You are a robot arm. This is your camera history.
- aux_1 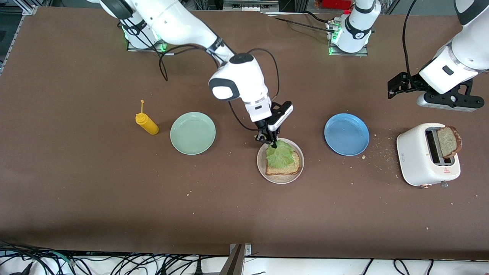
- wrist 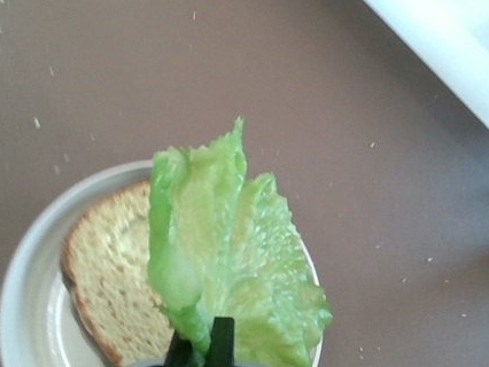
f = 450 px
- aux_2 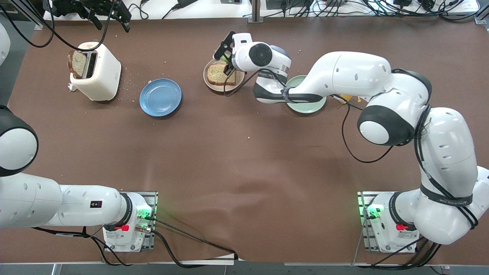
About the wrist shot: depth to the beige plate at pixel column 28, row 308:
25.8 cm
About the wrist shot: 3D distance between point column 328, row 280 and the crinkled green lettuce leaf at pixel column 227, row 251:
20.1 cm
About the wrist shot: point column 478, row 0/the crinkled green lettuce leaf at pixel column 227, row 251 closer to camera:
the crinkled green lettuce leaf at pixel column 227, row 251
